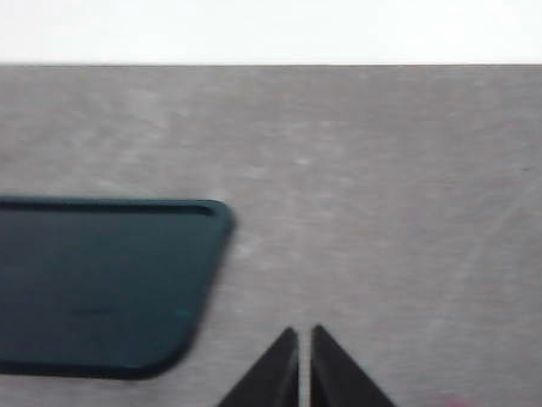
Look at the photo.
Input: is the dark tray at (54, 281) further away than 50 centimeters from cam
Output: Nope
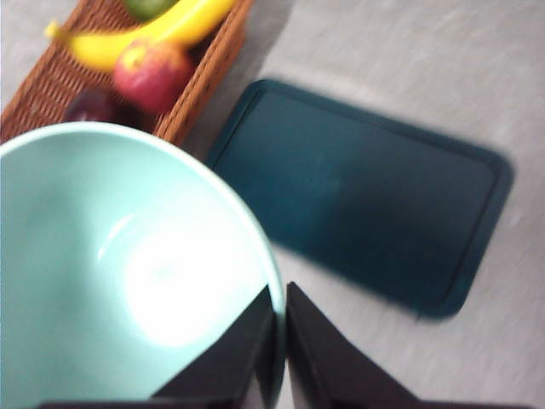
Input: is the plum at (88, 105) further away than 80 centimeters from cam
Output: Nope
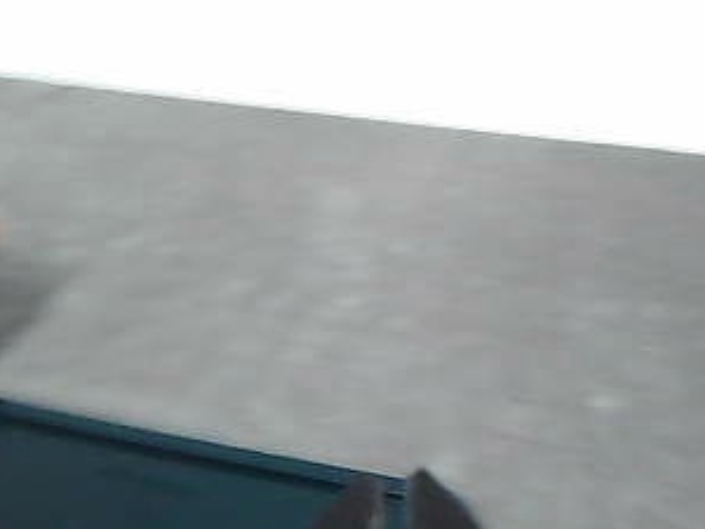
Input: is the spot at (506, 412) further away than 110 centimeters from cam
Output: Nope
